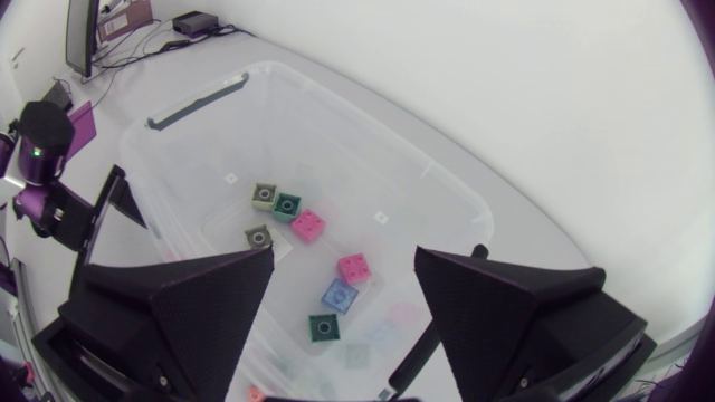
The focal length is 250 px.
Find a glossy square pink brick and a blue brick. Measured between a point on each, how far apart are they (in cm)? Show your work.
Glossy square pink brick: at (308, 225), depth ≈ 31.3 cm
Blue brick: at (339, 297), depth ≈ 26.5 cm
Gap across the image ≈ 8.5 cm
Depth gap = 31.3 - 26.5 = 4.8 cm
Total distance = √(gap across the image² + depth gap²) = √(8.5² + 4.8²) = 9.8 cm
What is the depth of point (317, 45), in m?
0.58
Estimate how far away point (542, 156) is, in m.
0.39
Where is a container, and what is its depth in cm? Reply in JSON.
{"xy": [261, 128], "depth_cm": 30.0}
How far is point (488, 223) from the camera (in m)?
0.17
